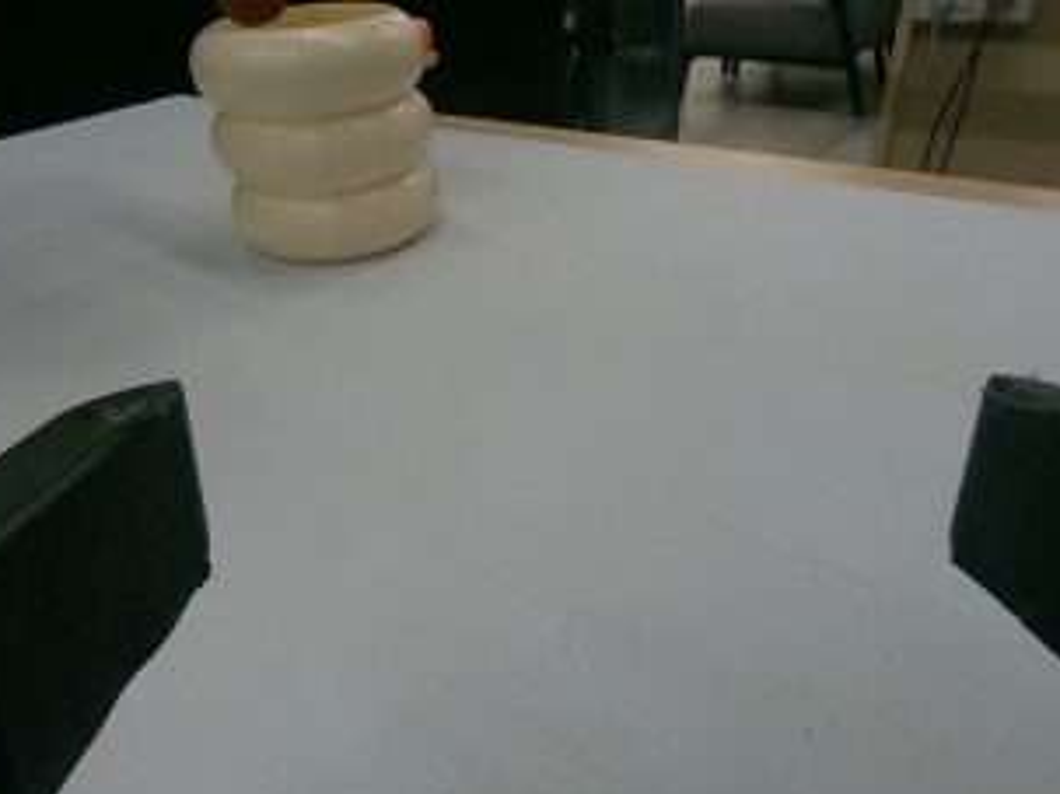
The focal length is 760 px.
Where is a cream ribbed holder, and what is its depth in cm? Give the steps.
Pixel: (316, 134)
Edges: (210, 136), (430, 130)
Size in pixels = √((430 − 210)² + (136 − 130)²) = 220 px
Physical size ≈ 9.7 cm
Distance = focal length × physical size ÷ size in pixels = 760 × 9.7 ÷ 220 = 33.5 cm
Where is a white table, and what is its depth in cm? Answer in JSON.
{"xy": [624, 351], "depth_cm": 27.9}
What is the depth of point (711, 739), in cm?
15.2
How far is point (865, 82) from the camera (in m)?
3.39
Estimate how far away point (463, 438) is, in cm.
24.1
